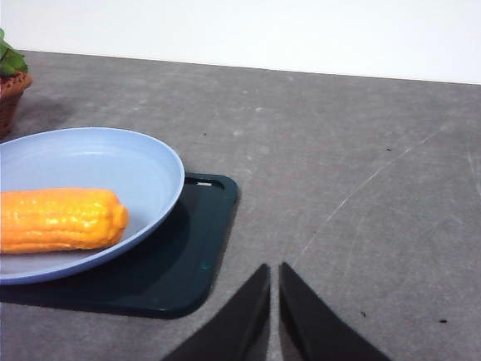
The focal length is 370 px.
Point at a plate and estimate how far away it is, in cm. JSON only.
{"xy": [125, 164], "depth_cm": 37.1}
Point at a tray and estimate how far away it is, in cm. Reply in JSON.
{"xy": [179, 269], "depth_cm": 27.1}
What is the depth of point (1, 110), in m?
0.396
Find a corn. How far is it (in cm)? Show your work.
Location: (58, 221)
Edge pixels: (61, 188), (65, 251)
Apparent size = √((65 − 61)² + (251 − 188)²) = 63 px
Real size ≈ 4.4 cm
Distance from the camera = focal length × real size / apparent size = 370 × 4.4 / 63 = 25.8 cm
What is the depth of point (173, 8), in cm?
64.1
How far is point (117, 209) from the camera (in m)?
0.266
